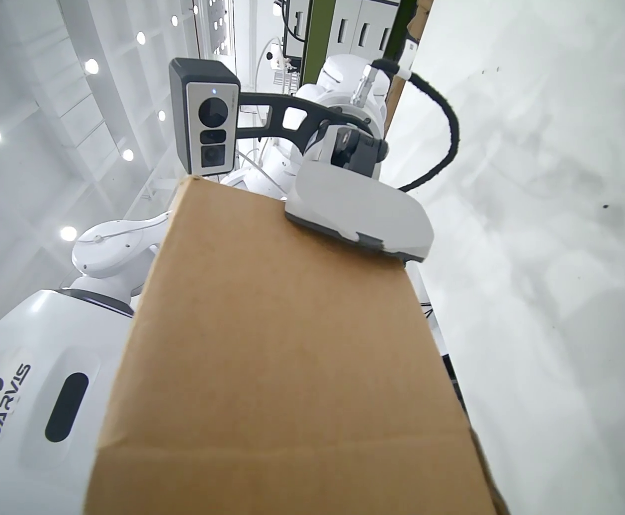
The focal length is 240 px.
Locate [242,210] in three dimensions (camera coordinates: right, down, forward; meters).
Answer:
(-0.024, -0.016, 0.079)

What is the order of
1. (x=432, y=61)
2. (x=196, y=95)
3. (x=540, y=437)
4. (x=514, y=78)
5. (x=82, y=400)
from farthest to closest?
1. (x=432, y=61)
2. (x=82, y=400)
3. (x=514, y=78)
4. (x=540, y=437)
5. (x=196, y=95)

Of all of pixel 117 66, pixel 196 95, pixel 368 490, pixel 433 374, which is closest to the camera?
pixel 368 490

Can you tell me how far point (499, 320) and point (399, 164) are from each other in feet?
1.04

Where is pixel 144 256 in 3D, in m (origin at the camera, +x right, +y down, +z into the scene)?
(-0.301, -0.001, 0.402)

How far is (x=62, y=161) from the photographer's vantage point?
10.546ft

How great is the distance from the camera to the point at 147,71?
3.98 m

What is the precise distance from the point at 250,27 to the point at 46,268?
6.11m

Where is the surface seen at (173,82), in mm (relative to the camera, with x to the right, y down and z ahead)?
(-79, -100, 122)

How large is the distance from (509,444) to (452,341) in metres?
0.11

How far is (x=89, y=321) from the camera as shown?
284 mm

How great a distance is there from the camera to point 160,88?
14.302 ft

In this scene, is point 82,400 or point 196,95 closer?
point 196,95

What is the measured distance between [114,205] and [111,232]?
196.58 inches

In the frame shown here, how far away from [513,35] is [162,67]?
21.009 ft

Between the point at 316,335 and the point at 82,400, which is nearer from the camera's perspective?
the point at 316,335

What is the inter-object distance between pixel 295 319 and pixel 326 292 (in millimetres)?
13

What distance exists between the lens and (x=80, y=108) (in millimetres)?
3186

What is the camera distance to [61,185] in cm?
325.4

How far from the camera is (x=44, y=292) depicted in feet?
0.97

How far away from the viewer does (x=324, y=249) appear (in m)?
0.08

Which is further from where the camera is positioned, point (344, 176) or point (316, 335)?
point (344, 176)

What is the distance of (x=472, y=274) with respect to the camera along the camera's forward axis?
0.891 feet
